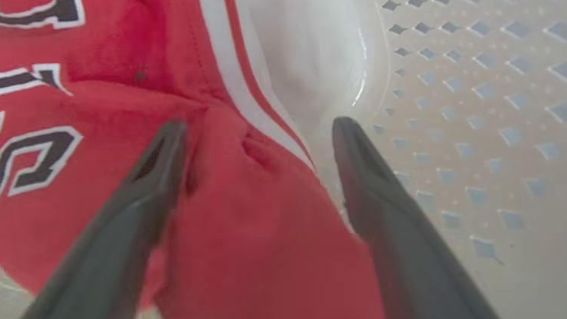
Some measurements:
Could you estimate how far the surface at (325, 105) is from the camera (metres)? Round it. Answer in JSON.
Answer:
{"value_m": 0.21}
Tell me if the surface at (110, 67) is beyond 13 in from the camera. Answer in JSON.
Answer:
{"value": false}
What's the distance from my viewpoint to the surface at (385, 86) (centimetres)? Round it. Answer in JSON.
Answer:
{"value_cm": 21}
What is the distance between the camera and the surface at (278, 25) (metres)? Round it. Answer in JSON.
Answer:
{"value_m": 0.19}
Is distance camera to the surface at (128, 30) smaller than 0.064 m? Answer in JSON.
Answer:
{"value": false}
